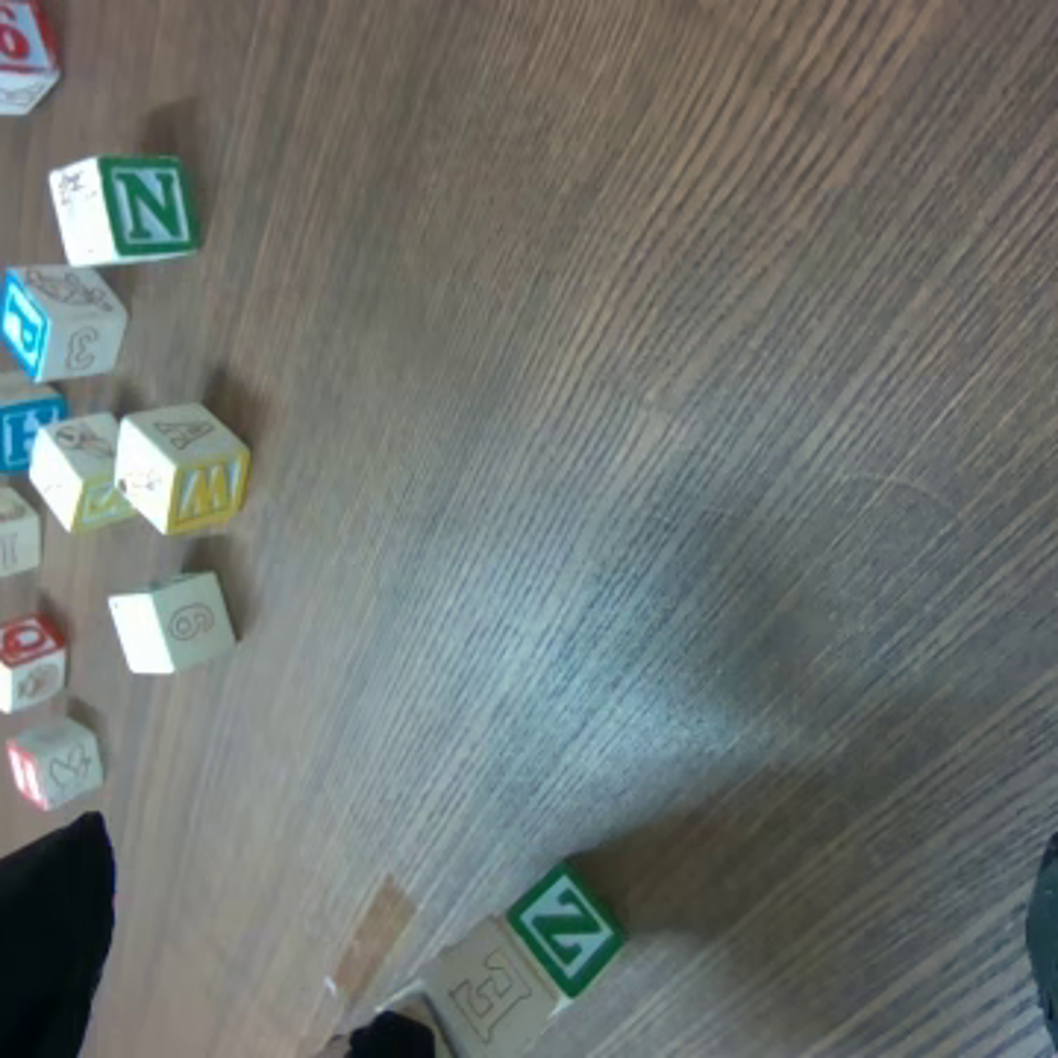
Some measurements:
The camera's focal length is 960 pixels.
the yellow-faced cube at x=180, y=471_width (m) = 0.045
